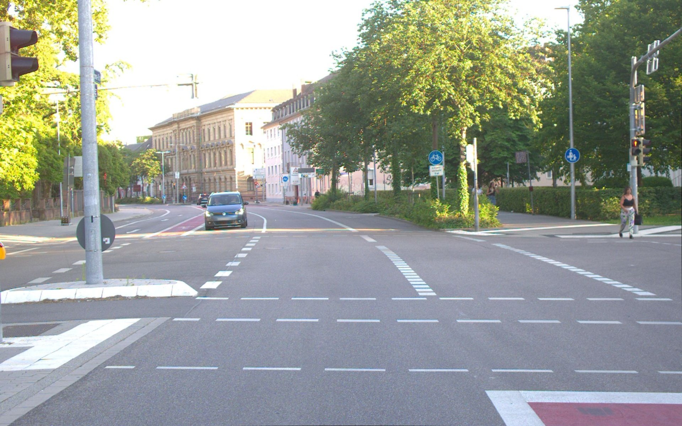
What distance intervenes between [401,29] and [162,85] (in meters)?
12.2

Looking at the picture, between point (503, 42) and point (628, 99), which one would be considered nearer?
point (503, 42)

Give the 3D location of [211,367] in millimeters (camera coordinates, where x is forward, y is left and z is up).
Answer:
(10510, 1102, -1360)

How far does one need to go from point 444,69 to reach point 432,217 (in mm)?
10877

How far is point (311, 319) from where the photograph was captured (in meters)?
14.5

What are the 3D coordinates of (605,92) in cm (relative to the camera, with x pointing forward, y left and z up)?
(4796, -1050, 455)

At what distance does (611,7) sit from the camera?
56.4 m

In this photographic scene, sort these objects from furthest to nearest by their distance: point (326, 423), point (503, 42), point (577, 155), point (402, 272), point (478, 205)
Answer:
point (577, 155), point (478, 205), point (503, 42), point (402, 272), point (326, 423)

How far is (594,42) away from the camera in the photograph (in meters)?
56.8

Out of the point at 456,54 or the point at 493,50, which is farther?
the point at 493,50

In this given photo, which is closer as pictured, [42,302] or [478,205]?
[42,302]

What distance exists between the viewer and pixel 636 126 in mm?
47000

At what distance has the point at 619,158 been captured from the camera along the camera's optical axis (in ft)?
164

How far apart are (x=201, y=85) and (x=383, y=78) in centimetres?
1075

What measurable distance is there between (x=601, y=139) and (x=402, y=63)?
982 centimetres

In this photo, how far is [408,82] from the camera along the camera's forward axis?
169ft

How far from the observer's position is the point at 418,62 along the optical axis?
144 ft

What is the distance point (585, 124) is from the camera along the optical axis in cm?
5484

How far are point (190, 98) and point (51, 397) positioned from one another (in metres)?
35.5

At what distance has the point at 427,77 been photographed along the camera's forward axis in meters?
44.0

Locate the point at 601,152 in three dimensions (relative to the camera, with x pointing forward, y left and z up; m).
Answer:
(58.19, -12.59, 2.69)

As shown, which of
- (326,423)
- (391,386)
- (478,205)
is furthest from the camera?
(478,205)

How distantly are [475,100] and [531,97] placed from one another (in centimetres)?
850
